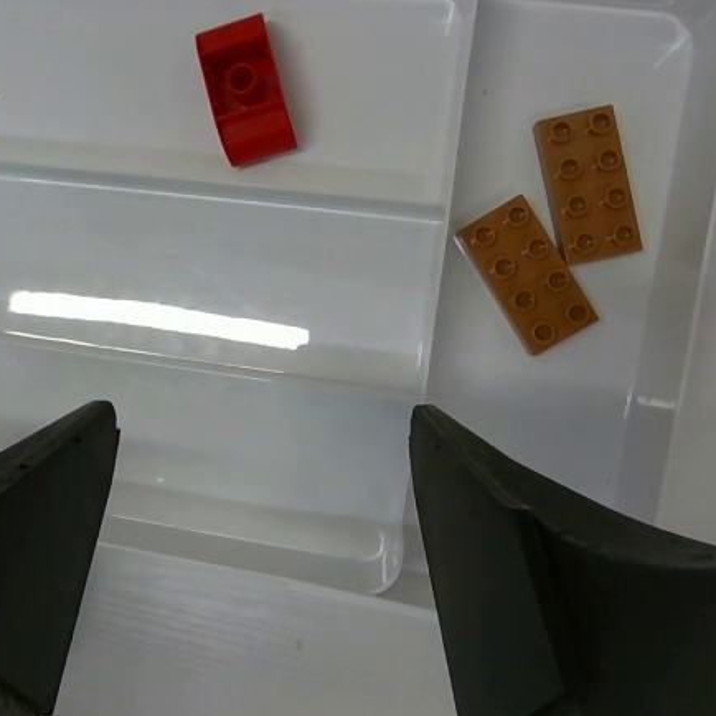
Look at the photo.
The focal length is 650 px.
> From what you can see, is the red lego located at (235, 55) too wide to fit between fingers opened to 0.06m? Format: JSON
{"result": false}
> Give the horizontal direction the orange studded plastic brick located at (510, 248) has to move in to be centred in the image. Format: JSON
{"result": "left"}
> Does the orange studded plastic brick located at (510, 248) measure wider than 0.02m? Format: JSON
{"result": true}
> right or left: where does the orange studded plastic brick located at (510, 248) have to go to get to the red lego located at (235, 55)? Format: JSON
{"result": "left"}
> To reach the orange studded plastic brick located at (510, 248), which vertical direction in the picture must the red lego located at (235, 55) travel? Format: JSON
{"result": "down"}
